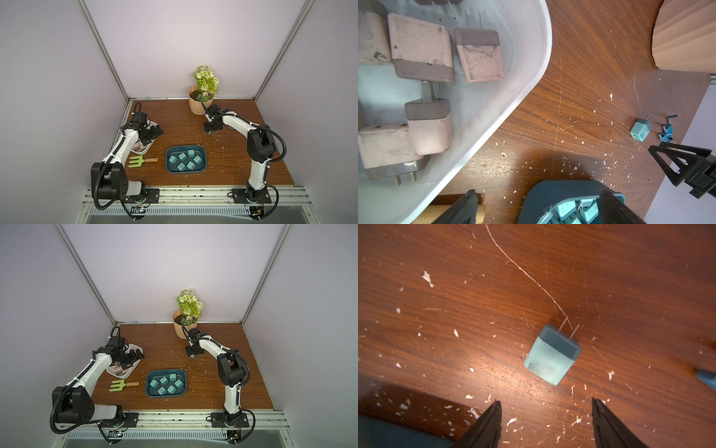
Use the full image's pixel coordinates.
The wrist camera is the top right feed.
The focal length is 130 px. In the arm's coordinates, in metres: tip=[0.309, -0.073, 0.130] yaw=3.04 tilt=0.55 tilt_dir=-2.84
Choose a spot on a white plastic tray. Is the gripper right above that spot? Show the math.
White plastic tray: pixel (532, 81)
Where the gripper would land: (501, 137)
Error right in the picture: about 0.020 m
Error up in the picture: about 0.073 m
Picture right, in the arm's axes = (cos(yaw), sin(yaw)) = (cos(3.04), sin(3.04)) = (-0.995, 0.101)
Picture up, in the arm's axes = (-sin(yaw), cos(yaw)) = (-0.101, -0.995)
Move = error right * picture right + error up * picture up = 0.020 * (-0.995, 0.101) + 0.073 * (-0.101, -0.995) = (-0.027, -0.071) m
Goal = tip + move = (0.309, -0.073) + (-0.027, -0.071) = (0.282, -0.144) m
Distance to move = sqrt((-0.027)^2 + (-0.071)^2) = 0.076 m
Lined up (within 0.02 m)? 0.076 >= 0.02, so no
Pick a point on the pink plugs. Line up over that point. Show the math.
Pink plugs: pixel (420, 46)
Where the gripper would land: (501, 137)
Error right in the picture: about -0.066 m
Error up in the picture: about 0.100 m
Picture right, in the arm's axes = (cos(yaw), sin(yaw)) = (cos(3.04), sin(3.04)) = (-0.995, 0.101)
Picture up, in the arm's axes = (-sin(yaw), cos(yaw)) = (-0.101, -0.995)
Move = error right * picture right + error up * picture up = -0.066 * (-0.995, 0.101) + 0.100 * (-0.101, -0.995) = (0.056, -0.106) m
Goal = tip + move = (0.309, -0.073) + (0.056, -0.106) = (0.365, -0.179) m
Distance to move = sqrt(0.056^2 + (-0.106)^2) = 0.120 m
Lined up before the move (within 0.02 m)? 0.120 >= 0.02, so no
